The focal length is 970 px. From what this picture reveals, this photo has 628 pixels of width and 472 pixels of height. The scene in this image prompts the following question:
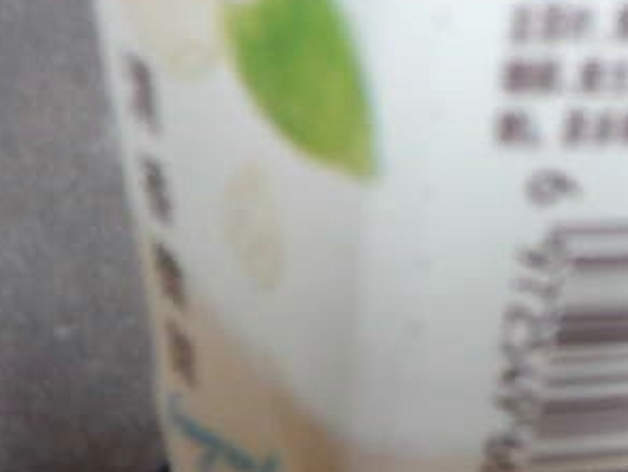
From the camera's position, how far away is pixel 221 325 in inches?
2.70

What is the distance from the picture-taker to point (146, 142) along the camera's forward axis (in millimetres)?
66

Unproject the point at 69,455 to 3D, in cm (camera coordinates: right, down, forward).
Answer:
(-5.1, 4.7, 21.4)

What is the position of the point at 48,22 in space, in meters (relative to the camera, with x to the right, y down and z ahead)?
(-0.082, -0.066, 0.310)

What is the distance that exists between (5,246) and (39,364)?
0.037 metres

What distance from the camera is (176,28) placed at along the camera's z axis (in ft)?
0.185

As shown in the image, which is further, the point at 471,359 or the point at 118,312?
the point at 118,312

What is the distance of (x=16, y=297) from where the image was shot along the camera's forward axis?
0.788 feet

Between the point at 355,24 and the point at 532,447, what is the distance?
0.105ft

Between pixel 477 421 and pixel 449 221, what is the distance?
16 mm

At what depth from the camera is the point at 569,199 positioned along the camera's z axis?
0.052 metres

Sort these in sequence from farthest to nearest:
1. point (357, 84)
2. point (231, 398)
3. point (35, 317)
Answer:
1. point (35, 317)
2. point (231, 398)
3. point (357, 84)

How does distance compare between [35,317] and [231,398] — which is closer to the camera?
[231,398]

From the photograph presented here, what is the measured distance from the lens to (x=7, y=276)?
244 mm

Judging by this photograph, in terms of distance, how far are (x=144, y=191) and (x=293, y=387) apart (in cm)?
1.8

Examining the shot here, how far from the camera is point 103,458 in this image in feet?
0.703

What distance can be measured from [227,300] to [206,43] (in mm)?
19

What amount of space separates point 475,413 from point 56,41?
0.267 metres

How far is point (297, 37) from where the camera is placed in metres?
0.050

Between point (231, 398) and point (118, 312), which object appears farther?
point (118, 312)

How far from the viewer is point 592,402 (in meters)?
0.062

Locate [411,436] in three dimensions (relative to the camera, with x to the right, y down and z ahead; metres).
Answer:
(0.006, 0.013, 0.063)

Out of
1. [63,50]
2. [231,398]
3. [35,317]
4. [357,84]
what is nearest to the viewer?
[357,84]
